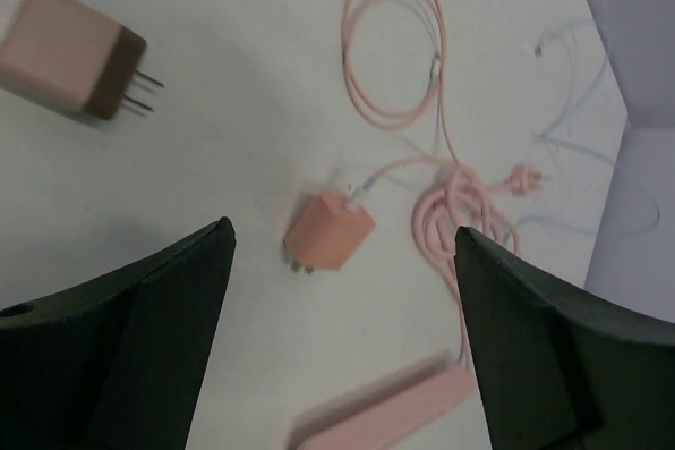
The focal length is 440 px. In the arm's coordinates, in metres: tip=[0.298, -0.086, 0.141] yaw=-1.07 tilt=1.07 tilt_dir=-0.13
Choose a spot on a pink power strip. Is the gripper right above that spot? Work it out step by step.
Pink power strip: pixel (381, 426)
Spot straight below the gripper: (176, 195)
Offset right in the picture ≈ 0.161 m
Offset up in the picture ≈ -0.207 m
Picture right, in the arm's axes = (cos(yaw), sin(yaw)) = (cos(-1.07), sin(-1.07)) = (0.480, -0.877)
Picture up, in the arm's axes = (-sin(yaw), cos(yaw)) = (0.877, 0.480)
Move = offset right × picture right + offset up × picture up = 0.161 × (0.480, -0.877) + (-0.207) × (0.877, 0.480) = (-0.104, -0.241) m
New position = tip + move = (0.298, -0.086) + (-0.104, -0.241) = (0.194, -0.327) m
Distance to move = √((-0.104)² + (-0.241)²) = 0.262 m
Lined up (within 0.02 m)? 0.262 ≥ 0.02, so no
